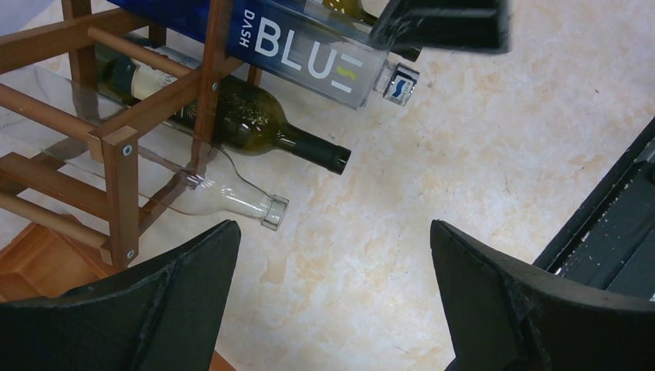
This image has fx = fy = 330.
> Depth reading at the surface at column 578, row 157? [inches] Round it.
18 inches
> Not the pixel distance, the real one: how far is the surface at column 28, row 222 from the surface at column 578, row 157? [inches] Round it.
29 inches
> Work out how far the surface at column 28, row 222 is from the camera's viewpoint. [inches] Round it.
16 inches
